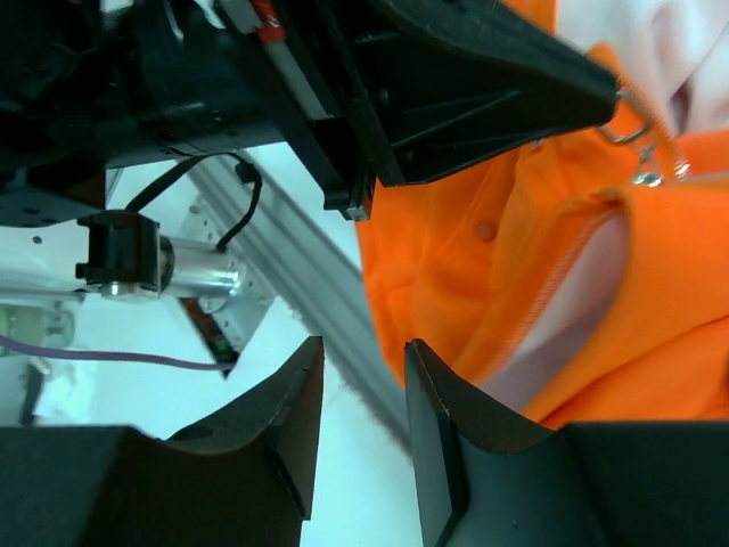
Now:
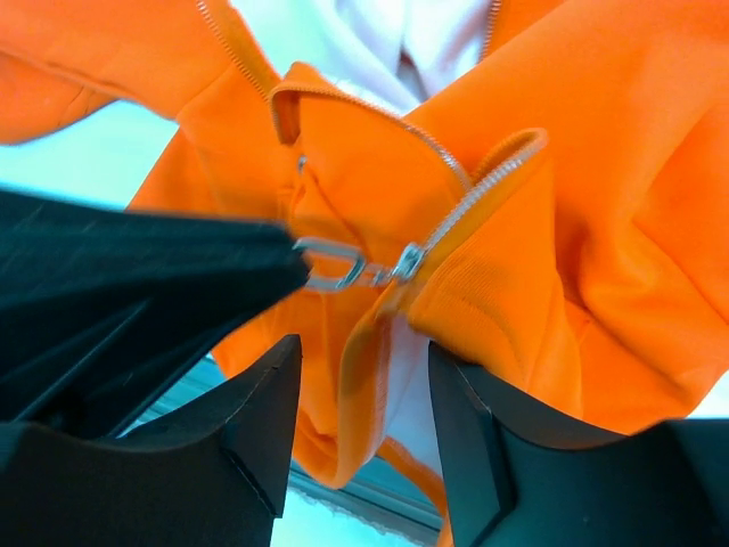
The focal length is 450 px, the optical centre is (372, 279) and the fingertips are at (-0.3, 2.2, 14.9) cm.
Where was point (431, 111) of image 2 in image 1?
[688, 142]
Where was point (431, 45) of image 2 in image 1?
[719, 89]
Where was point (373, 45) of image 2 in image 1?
[664, 63]
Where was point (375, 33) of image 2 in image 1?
[672, 54]
